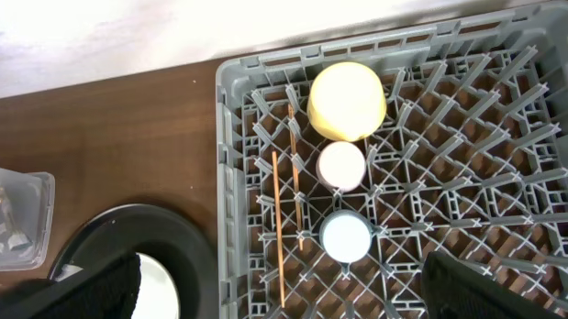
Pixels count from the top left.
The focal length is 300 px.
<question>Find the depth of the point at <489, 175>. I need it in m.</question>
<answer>Depth: 0.437 m.</answer>
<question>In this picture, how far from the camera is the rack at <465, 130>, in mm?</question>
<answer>Maybe 459 mm.</answer>
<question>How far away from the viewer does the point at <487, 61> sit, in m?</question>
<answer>It's roughly 0.431 m from the lens.</answer>
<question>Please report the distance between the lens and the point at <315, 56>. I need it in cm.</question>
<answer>45.9 cm from the camera.</answer>
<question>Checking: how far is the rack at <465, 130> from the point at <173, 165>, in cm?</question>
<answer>Somewhere around 50.0 cm.</answer>
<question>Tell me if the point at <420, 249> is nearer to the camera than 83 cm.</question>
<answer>Yes</answer>
